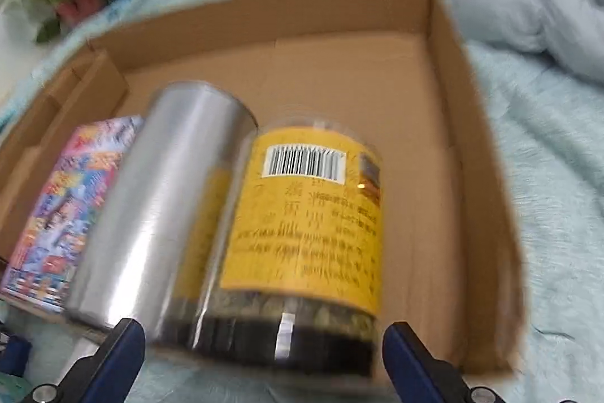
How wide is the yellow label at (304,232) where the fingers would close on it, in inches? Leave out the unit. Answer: 2.3
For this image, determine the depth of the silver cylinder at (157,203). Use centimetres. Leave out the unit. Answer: 15.9
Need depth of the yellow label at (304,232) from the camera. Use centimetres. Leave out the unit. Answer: 12.2
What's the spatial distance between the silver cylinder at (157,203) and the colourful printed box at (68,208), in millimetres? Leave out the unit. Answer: 126
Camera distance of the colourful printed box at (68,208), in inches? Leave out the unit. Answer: 9.3
